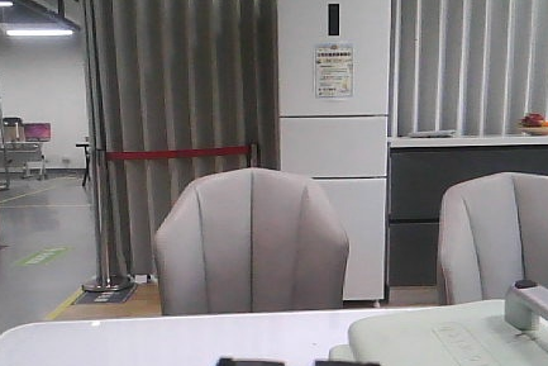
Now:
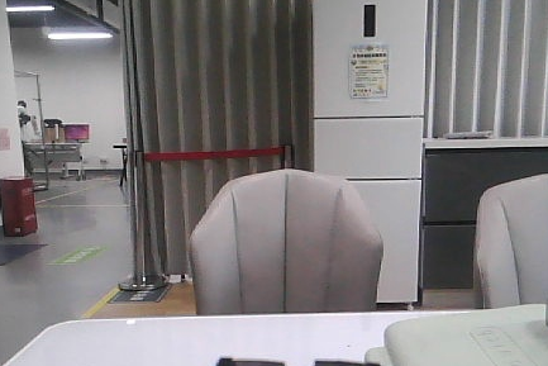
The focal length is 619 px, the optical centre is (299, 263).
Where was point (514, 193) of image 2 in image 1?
[476, 191]
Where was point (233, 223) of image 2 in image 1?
[199, 222]
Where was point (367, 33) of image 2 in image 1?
[332, 32]
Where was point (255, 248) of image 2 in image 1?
[221, 248]
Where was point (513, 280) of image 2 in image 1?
[475, 276]
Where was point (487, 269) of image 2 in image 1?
[451, 266]
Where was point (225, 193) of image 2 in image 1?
[190, 192]
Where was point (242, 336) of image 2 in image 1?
[208, 336]
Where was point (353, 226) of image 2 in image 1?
[319, 224]
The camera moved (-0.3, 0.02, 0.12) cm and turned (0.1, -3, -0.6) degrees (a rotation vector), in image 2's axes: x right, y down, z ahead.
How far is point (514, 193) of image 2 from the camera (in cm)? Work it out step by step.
Match in image 1: (476, 191)
Lens distortion: small
With the camera's turn undone = (476, 191) rotated by (-0.1, 3, 0.6) degrees = (512, 193)
Parallax in x = 512 − 514 = -2 px, too small to triangulate
Estimated depth ≈ 139.7 cm
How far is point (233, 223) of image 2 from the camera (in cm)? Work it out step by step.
Match in image 1: (199, 222)
Lens distortion: small
With the camera's turn undone = (199, 222) rotated by (-0.1, 3, 0.6) degrees = (232, 223)
Parallax in x = 232 − 233 = -1 px, too small to triangulate
Estimated depth ≈ 160.3 cm
